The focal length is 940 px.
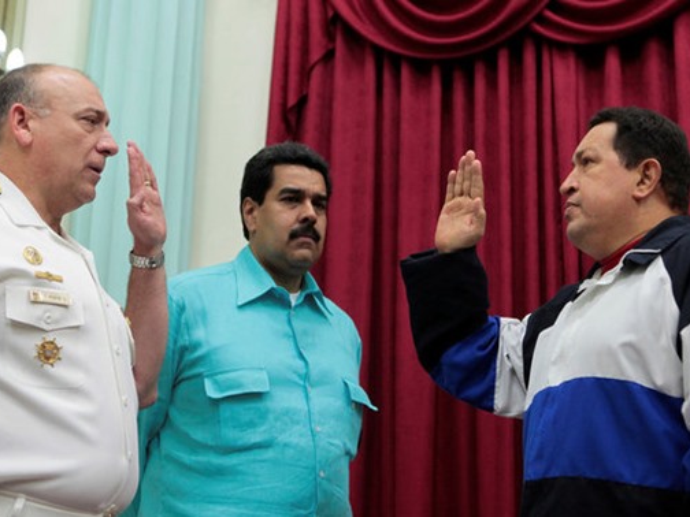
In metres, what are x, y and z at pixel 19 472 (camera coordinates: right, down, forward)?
(-0.47, 0.31, 1.35)

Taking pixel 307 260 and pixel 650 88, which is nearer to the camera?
pixel 307 260

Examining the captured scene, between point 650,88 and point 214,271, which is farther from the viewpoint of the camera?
point 650,88

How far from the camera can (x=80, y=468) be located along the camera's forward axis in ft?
4.64

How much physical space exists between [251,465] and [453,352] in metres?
0.53

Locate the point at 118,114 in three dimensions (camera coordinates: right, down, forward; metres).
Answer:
(-0.82, -0.53, 3.38)

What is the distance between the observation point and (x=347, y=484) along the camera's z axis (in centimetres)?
221

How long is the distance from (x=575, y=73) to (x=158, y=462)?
1.82 meters

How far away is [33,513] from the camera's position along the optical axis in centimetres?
137

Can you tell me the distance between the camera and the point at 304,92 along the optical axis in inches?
130

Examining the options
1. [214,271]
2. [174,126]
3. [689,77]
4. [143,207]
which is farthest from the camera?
[174,126]

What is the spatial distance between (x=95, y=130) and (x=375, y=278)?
151 centimetres

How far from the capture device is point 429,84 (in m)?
3.21

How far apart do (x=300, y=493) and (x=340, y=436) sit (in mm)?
189

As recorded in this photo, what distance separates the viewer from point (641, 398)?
5.50ft

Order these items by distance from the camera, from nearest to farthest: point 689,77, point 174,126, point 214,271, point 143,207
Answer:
point 143,207
point 214,271
point 689,77
point 174,126

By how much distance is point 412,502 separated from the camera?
9.35ft

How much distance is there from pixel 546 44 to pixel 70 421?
7.17 feet

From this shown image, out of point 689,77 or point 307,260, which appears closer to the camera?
point 307,260

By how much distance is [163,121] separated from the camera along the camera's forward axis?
3.35 meters

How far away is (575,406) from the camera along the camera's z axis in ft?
5.70

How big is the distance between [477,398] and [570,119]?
47.0 inches

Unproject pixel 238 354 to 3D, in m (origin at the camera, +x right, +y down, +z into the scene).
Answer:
(-0.24, 0.22, 2.15)
